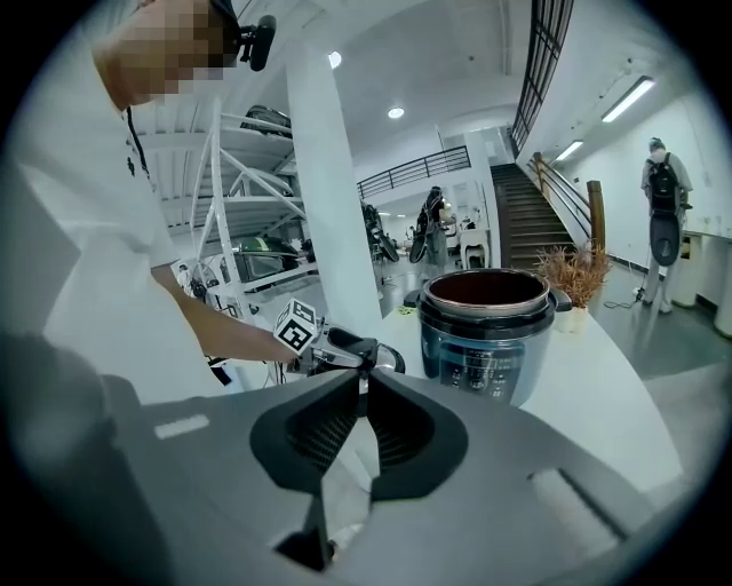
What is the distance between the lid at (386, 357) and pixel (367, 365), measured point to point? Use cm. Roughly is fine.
6 cm
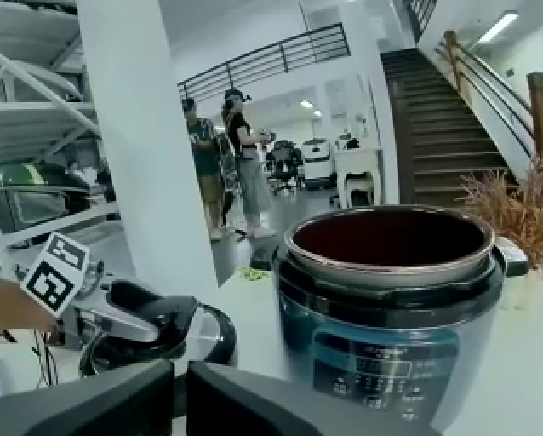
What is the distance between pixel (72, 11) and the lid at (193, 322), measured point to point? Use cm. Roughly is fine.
128 cm
